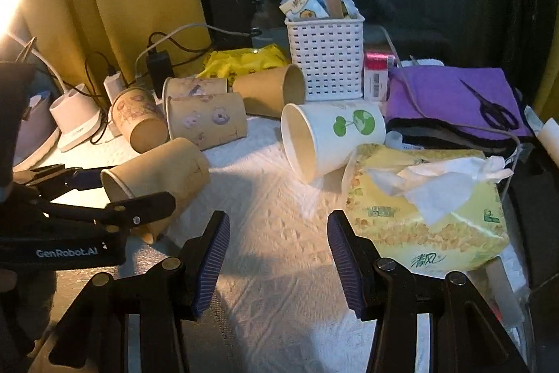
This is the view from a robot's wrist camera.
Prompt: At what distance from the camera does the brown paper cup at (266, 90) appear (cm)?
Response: The camera is 28.1 cm from the brown paper cup at (266, 90).

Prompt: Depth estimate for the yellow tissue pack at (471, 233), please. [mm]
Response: I'd estimate 112 mm.

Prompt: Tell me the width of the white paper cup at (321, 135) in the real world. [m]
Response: About 0.056 m across.

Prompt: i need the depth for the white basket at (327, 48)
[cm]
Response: That's 29.1 cm.

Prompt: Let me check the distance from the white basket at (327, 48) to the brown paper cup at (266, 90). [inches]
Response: I'd say 3.8 in.

